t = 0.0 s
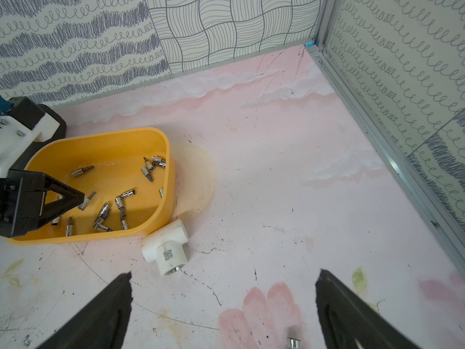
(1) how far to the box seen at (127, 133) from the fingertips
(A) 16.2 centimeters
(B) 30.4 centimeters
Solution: B
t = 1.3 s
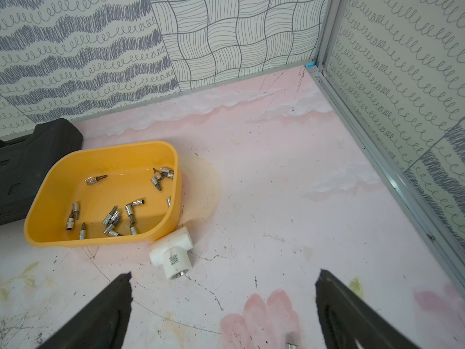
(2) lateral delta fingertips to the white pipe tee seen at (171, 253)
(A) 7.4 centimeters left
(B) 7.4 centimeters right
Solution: A
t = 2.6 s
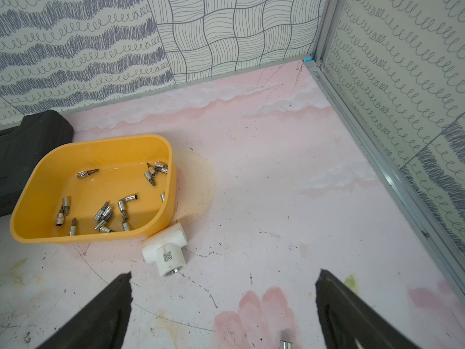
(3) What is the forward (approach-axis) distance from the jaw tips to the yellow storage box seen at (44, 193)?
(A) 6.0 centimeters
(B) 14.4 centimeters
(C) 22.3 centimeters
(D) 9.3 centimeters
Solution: C
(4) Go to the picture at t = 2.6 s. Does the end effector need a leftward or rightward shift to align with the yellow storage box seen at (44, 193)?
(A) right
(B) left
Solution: B
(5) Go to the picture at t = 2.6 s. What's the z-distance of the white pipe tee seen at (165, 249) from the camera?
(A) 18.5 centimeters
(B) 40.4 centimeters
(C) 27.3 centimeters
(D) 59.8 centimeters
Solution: C
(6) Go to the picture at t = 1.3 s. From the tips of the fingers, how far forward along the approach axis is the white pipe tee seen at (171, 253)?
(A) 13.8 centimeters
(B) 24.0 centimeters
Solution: A
